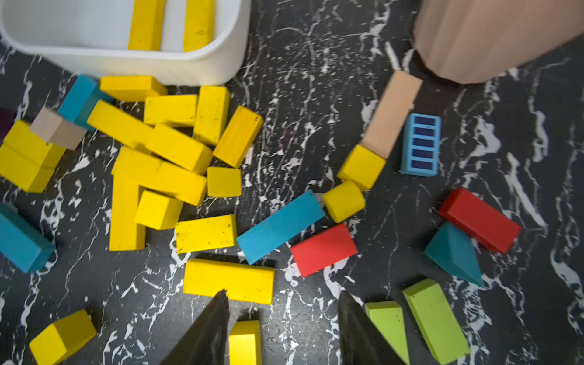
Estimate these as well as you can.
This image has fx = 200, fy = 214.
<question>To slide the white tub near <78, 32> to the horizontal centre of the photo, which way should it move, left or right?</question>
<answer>Right.</answer>
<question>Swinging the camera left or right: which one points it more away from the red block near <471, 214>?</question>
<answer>Left.</answer>
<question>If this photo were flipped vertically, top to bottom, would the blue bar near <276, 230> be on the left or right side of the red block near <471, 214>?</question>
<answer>Left.</answer>
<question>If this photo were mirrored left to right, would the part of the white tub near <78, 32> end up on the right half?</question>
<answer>Yes.</answer>
